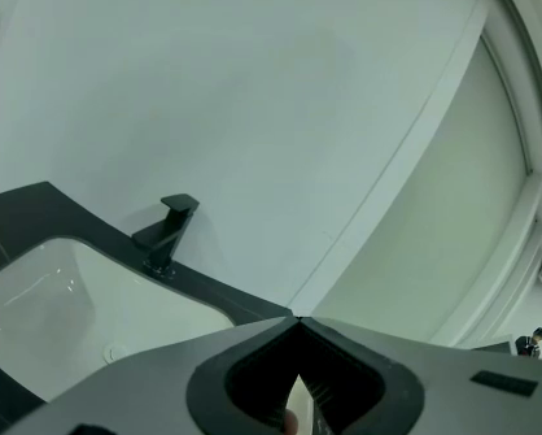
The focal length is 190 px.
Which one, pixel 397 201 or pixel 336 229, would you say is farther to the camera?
pixel 397 201

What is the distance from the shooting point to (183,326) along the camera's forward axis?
1.286 ft

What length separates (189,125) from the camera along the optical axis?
1.291 feet

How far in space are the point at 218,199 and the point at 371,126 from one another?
1.407ft

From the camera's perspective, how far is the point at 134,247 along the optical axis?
16.69 inches

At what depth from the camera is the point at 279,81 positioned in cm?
39.0

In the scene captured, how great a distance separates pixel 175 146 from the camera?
402 millimetres

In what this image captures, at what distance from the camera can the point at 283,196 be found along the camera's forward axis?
1.545 ft

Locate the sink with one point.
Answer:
(62,307)

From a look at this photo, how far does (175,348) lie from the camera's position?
0.227 feet

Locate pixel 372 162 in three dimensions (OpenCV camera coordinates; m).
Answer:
(0.272, -0.151, 0.477)

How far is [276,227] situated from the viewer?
1.614ft

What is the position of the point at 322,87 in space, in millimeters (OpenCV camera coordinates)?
(113, -308, 404)

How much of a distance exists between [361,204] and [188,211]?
0.433m

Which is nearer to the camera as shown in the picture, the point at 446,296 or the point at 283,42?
the point at 283,42

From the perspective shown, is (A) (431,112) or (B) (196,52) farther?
(A) (431,112)

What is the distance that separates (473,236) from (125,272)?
67.74 inches

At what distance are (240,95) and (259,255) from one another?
382 mm
